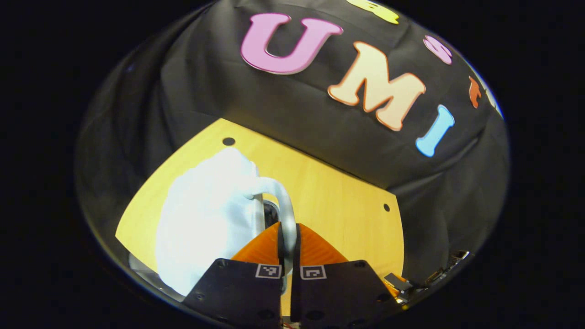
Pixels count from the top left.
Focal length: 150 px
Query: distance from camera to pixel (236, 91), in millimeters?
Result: That's 493 millimeters.
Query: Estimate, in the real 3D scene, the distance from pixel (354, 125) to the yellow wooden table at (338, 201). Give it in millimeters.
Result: They're about 337 millimeters apart.
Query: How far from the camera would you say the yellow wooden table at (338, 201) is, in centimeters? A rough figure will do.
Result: Roughly 54 centimeters.
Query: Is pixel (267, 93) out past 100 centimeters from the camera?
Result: No
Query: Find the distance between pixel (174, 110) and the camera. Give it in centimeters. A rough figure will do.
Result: About 55 centimeters from the camera.
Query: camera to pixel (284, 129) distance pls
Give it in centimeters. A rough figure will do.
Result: 59 centimeters from the camera.
